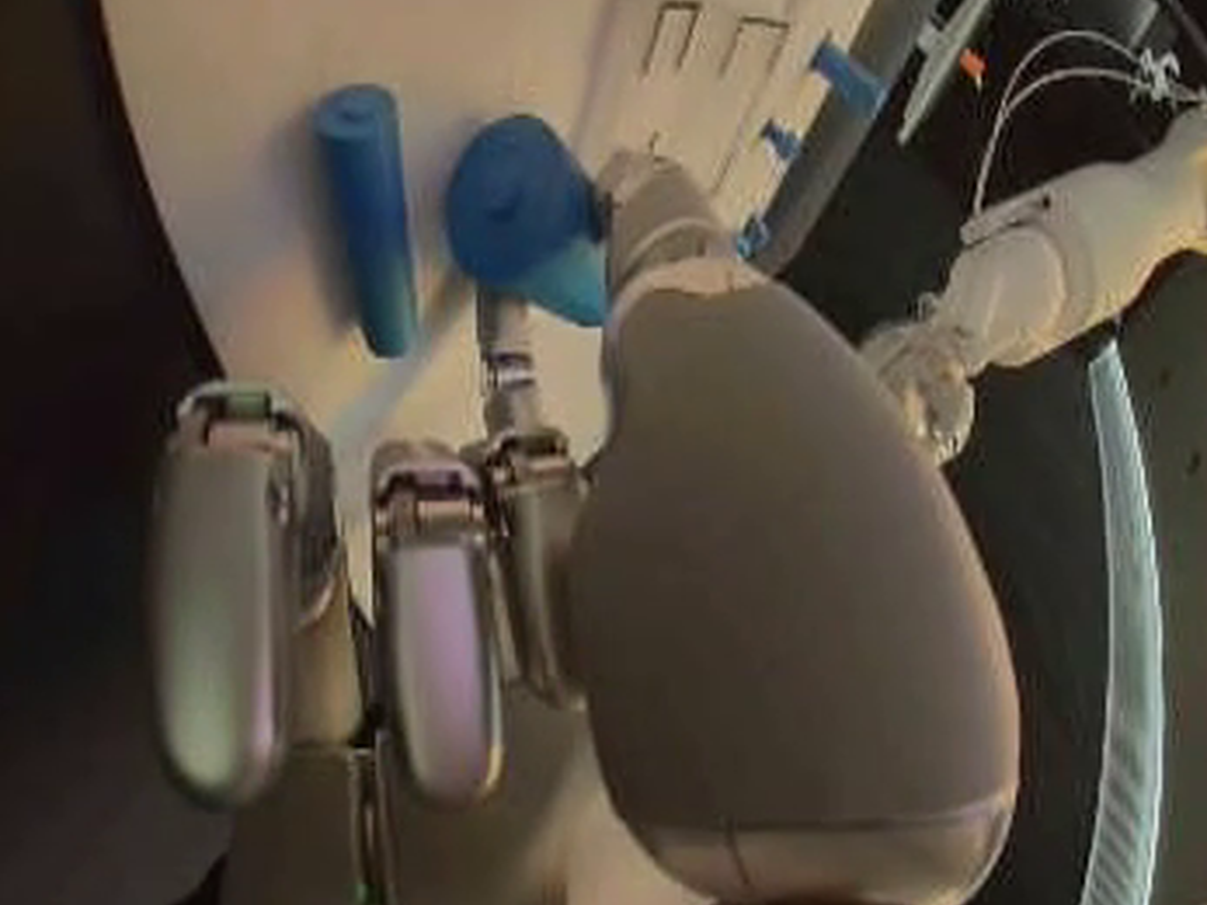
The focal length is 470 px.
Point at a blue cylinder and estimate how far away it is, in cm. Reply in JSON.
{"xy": [363, 221], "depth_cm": 7.9}
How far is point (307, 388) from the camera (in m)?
0.107
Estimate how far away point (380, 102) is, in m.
0.071
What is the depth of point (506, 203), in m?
0.111
